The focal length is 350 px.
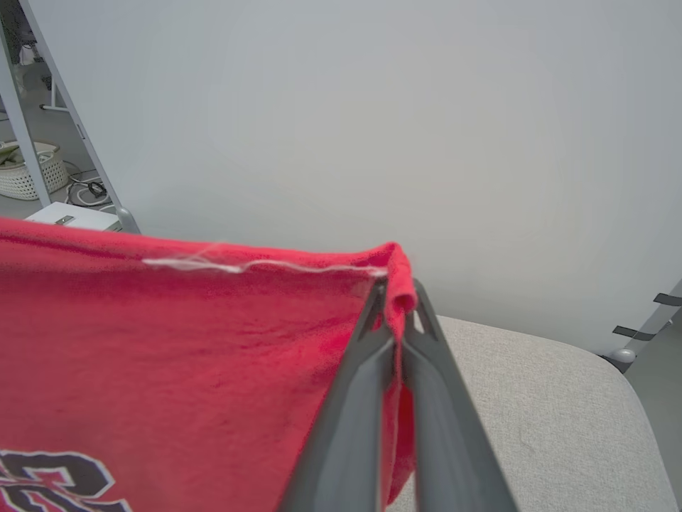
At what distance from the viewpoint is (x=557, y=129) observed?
0.414 m

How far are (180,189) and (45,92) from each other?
2.369 m

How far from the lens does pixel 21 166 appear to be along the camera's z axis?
1.347 m

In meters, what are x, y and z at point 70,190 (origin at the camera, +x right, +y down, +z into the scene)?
(-1.032, -0.250, 1.437)

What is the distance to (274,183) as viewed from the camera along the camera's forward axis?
2.207ft

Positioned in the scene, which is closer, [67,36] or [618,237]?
[618,237]

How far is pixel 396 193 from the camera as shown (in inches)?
22.67

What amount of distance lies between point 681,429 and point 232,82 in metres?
1.209

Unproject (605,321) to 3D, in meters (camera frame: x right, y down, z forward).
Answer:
(0.469, 0.118, 0.560)

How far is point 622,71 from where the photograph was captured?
0.349 metres

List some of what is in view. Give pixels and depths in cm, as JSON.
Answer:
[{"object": "basket", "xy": [16, 171], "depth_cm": 134.4}]

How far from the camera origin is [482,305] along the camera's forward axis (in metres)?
0.655

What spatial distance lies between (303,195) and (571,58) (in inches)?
18.21

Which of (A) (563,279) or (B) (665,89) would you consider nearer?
(B) (665,89)

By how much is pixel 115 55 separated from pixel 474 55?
1.993 feet

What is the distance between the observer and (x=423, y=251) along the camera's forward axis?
0.627m

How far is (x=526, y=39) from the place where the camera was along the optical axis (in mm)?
372

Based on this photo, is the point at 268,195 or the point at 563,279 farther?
the point at 268,195
